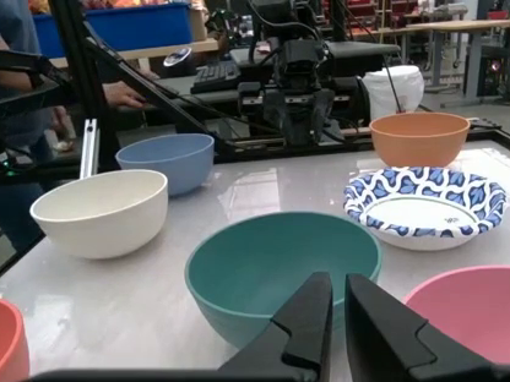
Question: For the orange bowl at 419,138 to come early in a sideways sweep across the picture, which side should the sweep start on, left or right? Format: JSON
Answer: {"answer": "right"}

Question: Tapping the orange bowl at 419,138 on its left edge sends it which way, toward the centre or away from the centre of the image? Format: JSON
Answer: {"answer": "away from the centre"}

